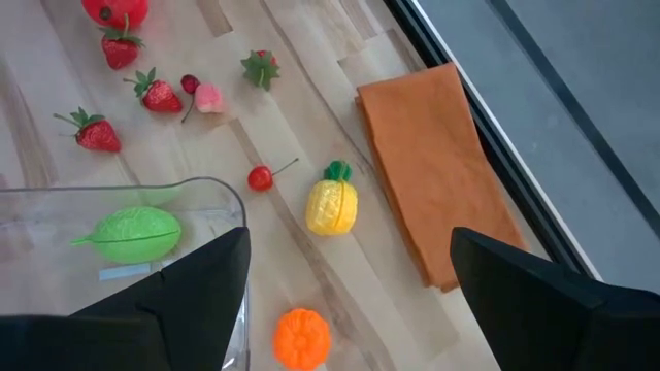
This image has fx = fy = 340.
What is the depth gap between the gripper fingertips and the yellow pineapple at (330, 206), along the approach direction only? In mm, please.
188
What is the depth gap between the gripper fingertips and the orange cloth at (438, 164), along the approach direction only? In mm, please.
260
What is the depth gap between the gripper fingertips and the orange fruit at (302, 338), along the approach direction only? In mm, please.
130
how much do we translate the arm in the plane normal to the approach direction to target the orange fruit at (302, 338)
In mm, please. Positive means left and up.
(+35, -171)
